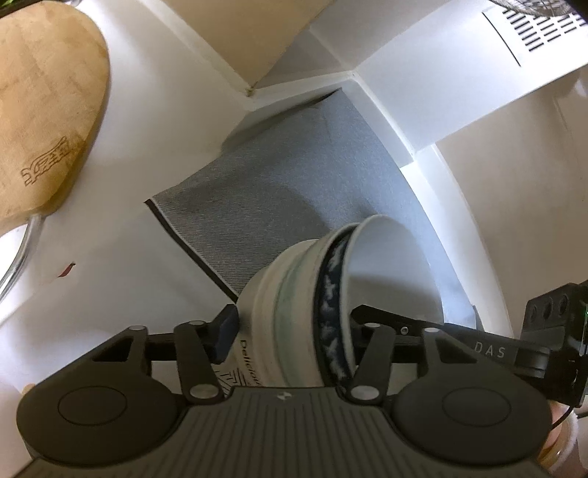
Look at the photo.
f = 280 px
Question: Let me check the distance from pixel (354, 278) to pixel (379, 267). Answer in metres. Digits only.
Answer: 0.02

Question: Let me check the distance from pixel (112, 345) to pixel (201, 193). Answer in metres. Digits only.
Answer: 0.13

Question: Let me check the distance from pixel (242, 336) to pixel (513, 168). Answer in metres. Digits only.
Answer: 0.54

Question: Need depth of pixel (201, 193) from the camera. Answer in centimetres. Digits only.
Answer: 19

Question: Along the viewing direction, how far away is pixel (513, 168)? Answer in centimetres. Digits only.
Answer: 36

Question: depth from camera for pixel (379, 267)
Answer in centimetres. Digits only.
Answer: 18

